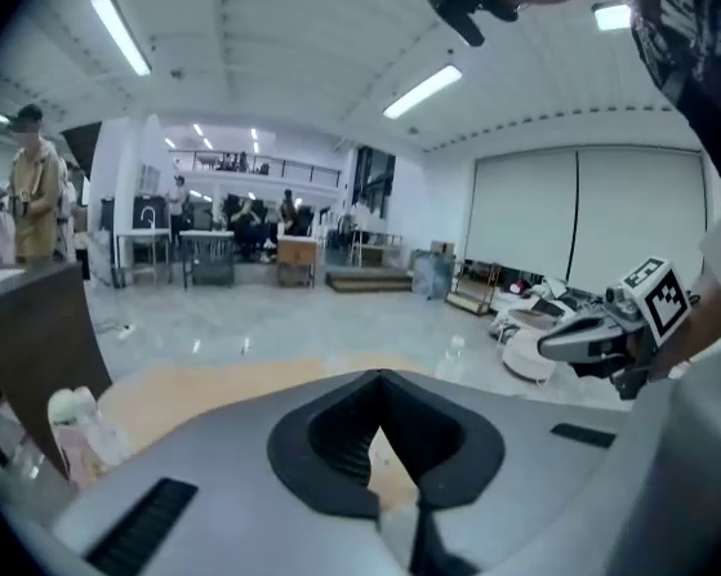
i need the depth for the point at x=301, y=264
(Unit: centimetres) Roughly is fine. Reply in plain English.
The point at x=301, y=264 is at a depth of 317 cm.
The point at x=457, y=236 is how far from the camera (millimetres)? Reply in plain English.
The estimated depth of the point at x=457, y=236 from the camera is 3217 mm.
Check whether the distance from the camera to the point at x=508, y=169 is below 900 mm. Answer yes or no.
no
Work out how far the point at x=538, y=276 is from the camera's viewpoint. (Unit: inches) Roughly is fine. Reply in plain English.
The point at x=538, y=276 appears at a camera distance of 89 in.
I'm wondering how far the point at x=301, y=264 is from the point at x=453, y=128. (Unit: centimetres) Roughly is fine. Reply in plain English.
Between the point at x=453, y=128 and the point at x=301, y=264, the distance is 345 cm.
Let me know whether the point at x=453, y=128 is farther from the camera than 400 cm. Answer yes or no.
no
